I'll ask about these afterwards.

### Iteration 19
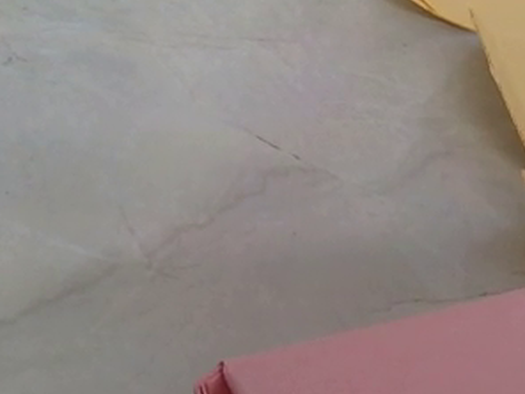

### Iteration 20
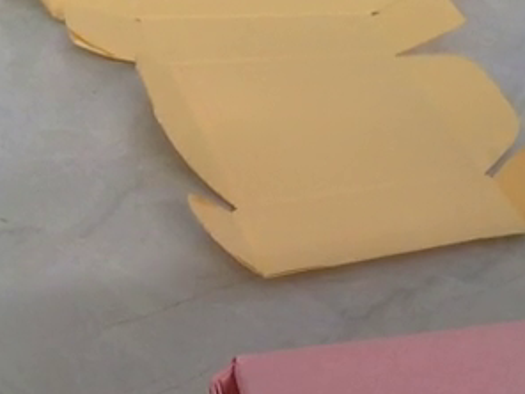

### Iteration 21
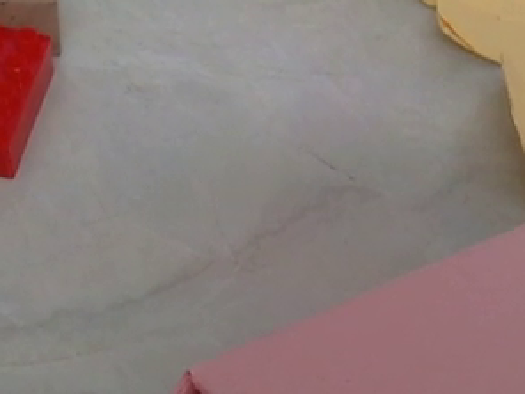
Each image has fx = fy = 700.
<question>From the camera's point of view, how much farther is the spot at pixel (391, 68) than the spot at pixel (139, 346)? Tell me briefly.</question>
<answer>Roughly 116 millimetres farther from the camera.</answer>
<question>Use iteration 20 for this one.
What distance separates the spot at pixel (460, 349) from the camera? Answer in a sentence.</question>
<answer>It's roughly 73 millimetres from the lens.</answer>
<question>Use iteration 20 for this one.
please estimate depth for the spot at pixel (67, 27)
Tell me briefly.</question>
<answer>Approximately 350 millimetres.</answer>
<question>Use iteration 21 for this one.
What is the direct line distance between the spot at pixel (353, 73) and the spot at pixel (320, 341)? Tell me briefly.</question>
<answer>Estimated: 281 millimetres.</answer>
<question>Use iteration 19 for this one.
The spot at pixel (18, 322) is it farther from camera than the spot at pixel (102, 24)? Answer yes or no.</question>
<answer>No</answer>
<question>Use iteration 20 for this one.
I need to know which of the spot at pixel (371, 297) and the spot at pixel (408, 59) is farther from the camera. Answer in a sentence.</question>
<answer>The spot at pixel (408, 59) is deeper.</answer>
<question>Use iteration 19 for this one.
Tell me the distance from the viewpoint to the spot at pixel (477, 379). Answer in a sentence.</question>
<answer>The camera is 72 millimetres from the spot at pixel (477, 379).</answer>
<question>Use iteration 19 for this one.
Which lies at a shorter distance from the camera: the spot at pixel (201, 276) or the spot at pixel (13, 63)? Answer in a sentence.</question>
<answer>It looks like the spot at pixel (201, 276) is nearer.</answer>
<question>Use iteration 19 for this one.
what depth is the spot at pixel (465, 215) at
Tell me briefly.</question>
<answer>Roughly 242 millimetres.</answer>
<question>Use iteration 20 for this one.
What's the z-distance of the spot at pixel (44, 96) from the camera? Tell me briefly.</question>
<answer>332 millimetres.</answer>
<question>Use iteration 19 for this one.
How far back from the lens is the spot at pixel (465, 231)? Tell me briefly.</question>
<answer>236 millimetres.</answer>
